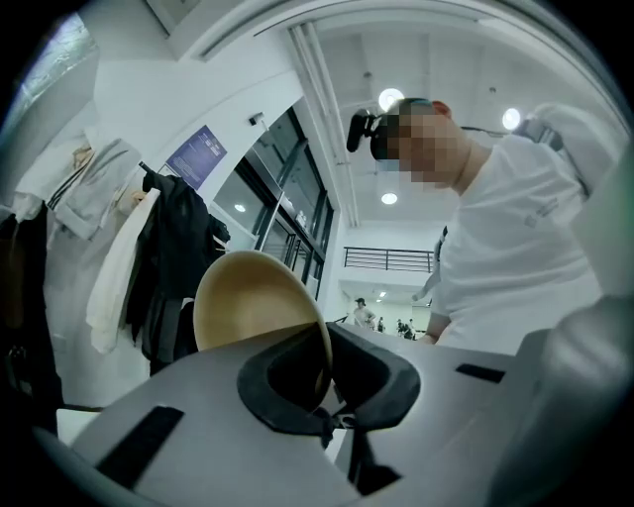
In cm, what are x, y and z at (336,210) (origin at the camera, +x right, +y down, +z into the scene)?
(57.2, -142.4, 507.2)

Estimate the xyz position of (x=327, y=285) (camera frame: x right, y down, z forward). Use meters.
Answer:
(0.206, 0.937, 4.000)

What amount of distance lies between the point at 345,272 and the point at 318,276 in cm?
118.3

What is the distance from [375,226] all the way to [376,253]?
1.112 meters

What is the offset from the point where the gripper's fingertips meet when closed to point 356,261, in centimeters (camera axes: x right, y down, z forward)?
(123.9, 31.2, 493.8)

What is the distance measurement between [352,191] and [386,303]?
4145 mm

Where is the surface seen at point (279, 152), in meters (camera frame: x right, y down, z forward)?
(-0.724, -1.787, 2.381)

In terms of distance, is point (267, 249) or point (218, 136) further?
point (267, 249)

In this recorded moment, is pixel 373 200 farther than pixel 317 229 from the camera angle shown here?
Yes

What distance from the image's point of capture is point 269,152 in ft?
6.995

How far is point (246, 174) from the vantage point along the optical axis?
1.645 m

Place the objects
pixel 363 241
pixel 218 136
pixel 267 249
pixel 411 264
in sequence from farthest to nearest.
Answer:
pixel 363 241 → pixel 411 264 → pixel 267 249 → pixel 218 136

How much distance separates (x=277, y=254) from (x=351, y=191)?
10.533ft

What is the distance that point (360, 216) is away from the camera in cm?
562.8

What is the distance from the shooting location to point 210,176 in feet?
2.975

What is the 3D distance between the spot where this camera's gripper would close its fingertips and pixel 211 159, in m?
1.360

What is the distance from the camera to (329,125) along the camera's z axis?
275.0 centimetres

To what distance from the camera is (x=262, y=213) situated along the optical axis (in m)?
2.097

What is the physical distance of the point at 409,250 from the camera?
4.624 meters

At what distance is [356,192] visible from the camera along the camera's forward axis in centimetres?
469.0

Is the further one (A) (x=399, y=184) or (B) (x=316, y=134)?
(A) (x=399, y=184)

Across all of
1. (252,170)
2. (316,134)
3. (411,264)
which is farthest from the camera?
(411,264)

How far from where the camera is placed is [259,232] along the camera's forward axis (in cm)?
201.3

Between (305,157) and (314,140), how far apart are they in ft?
1.538

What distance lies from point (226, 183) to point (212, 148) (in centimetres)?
65.0

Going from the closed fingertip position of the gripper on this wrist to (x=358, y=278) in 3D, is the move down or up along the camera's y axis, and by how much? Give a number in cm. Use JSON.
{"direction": "down", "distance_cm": 84.6}

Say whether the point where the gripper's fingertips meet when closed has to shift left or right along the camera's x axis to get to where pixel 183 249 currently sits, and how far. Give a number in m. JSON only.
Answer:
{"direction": "left", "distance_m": 0.595}
